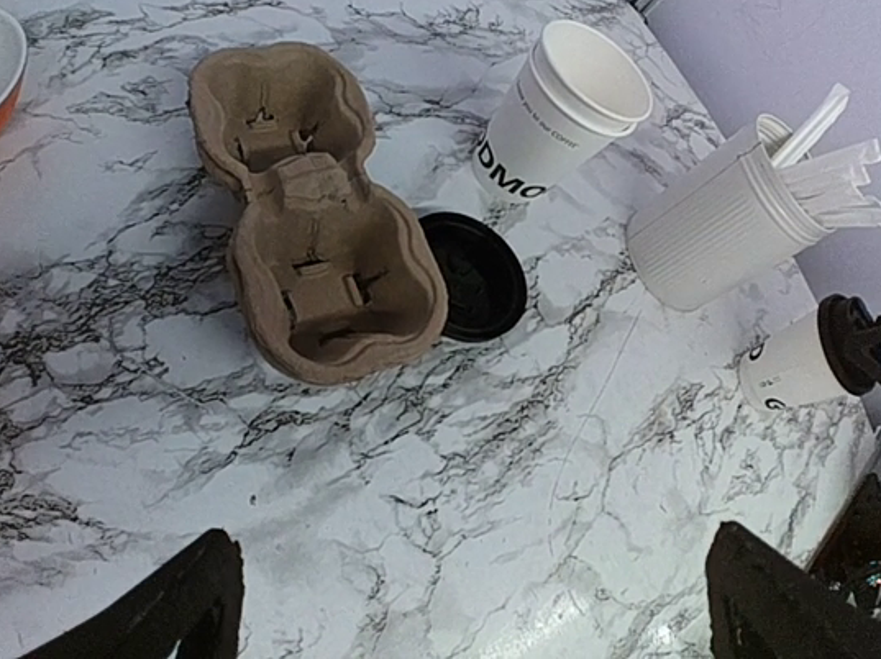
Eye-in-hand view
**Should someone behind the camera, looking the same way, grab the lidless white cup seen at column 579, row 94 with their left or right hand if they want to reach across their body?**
left

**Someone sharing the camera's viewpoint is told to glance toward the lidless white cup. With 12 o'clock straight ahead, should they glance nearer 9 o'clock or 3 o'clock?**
3 o'clock

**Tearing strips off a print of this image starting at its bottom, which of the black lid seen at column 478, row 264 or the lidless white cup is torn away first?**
the black lid

